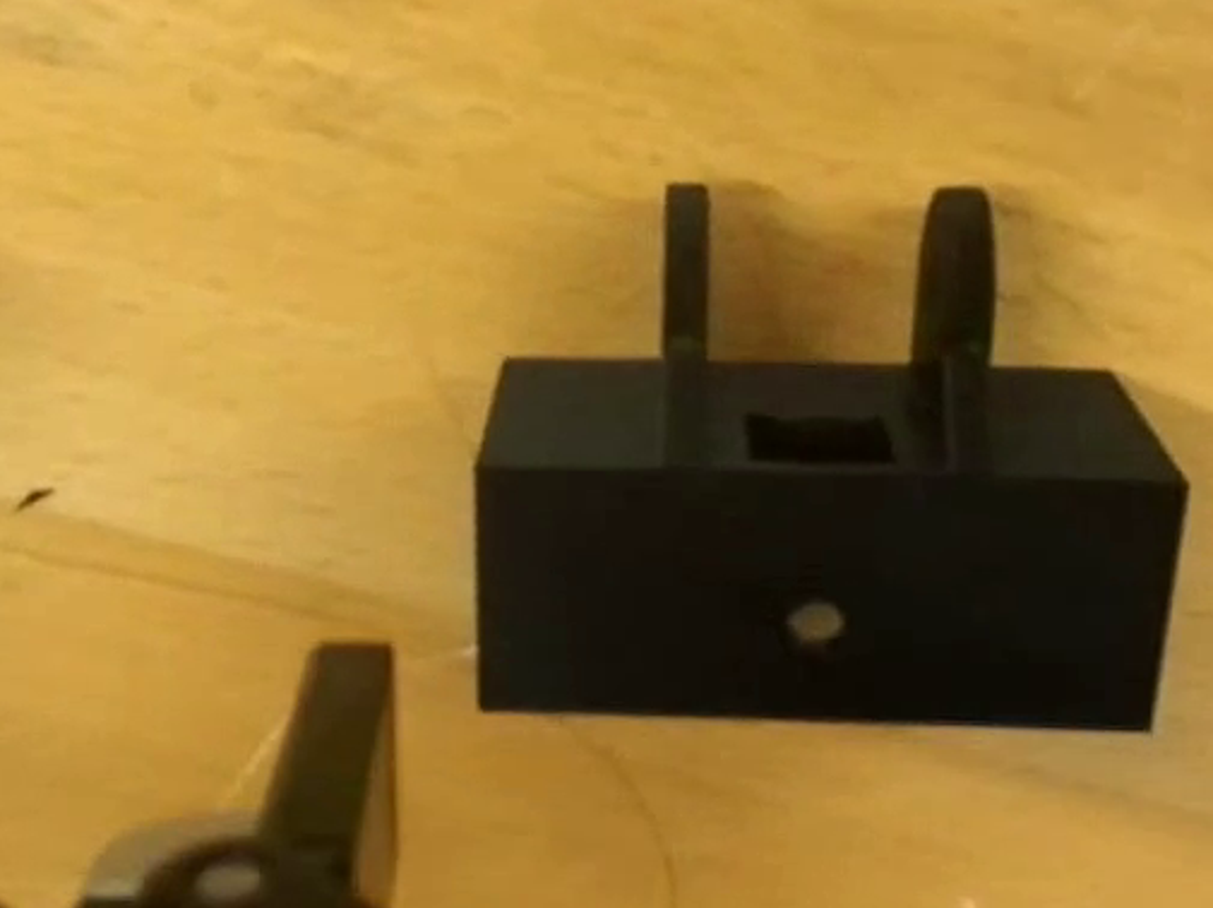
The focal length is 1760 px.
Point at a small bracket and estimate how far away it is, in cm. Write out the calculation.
Location: (789, 539)
Edges: (484, 442), (1171, 462)
Span in the image = √((1171 − 484)² + (462 − 442)²) = 687 px
Real span ≈ 7.5 cm
Depth = focal length × real span / span in the image = 1760 × 7.5 / 687 = 19.2 cm
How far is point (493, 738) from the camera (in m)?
0.244
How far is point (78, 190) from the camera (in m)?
0.217
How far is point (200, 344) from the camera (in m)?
0.224
